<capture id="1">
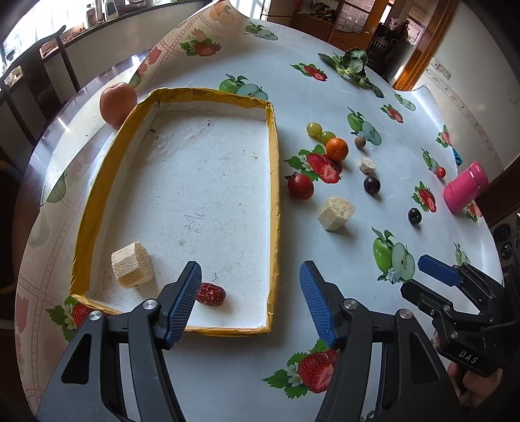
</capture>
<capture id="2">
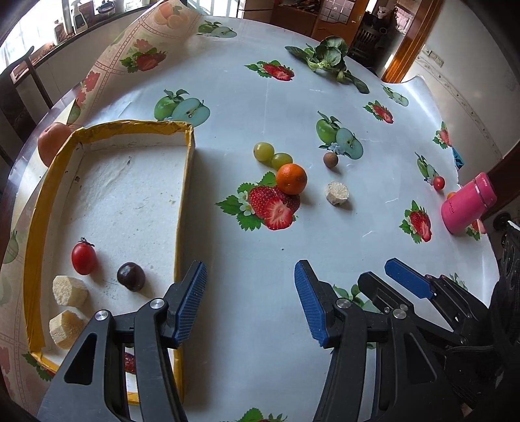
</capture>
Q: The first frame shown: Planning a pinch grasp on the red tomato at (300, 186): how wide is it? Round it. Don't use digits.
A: three centimetres
